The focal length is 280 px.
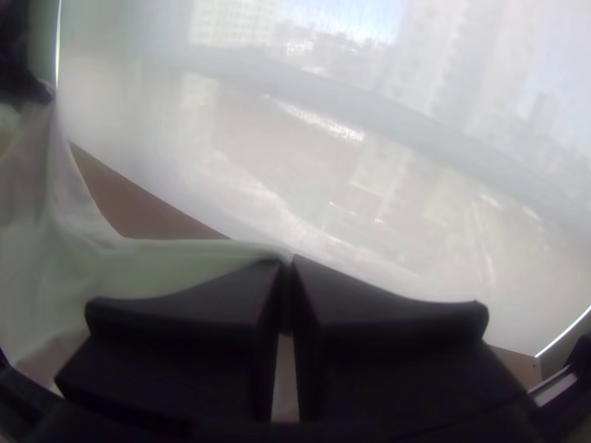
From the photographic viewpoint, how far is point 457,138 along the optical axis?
0.394 m

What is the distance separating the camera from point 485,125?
1.186 feet

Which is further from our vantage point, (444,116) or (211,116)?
(211,116)

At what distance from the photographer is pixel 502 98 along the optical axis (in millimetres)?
324

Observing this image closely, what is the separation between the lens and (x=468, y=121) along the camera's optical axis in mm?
372

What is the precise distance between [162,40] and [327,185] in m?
0.499

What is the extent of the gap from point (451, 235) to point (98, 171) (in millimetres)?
658

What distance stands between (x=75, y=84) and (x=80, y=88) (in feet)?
0.139

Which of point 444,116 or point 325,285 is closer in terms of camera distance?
point 325,285

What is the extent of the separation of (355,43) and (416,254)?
41.1cm

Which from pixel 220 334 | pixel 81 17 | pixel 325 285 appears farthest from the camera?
pixel 81 17

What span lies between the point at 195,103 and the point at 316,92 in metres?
0.279

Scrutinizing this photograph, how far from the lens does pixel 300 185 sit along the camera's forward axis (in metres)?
0.563

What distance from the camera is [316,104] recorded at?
0.466 metres

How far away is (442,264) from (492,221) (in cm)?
13.6

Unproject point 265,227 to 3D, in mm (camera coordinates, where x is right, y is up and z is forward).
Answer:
(-69, -15, 651)

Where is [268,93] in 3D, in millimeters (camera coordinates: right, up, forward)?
(-50, 239, 486)

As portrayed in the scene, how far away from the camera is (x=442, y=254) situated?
1.664ft

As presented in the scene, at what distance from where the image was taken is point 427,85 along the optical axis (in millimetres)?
373

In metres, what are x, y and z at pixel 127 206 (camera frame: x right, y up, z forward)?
(-0.250, 0.016, 0.368)

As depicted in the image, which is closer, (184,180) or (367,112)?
(367,112)

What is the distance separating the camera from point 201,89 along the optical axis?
53.0 cm

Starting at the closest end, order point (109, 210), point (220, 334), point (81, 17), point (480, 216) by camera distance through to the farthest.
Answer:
point (220, 334)
point (109, 210)
point (480, 216)
point (81, 17)
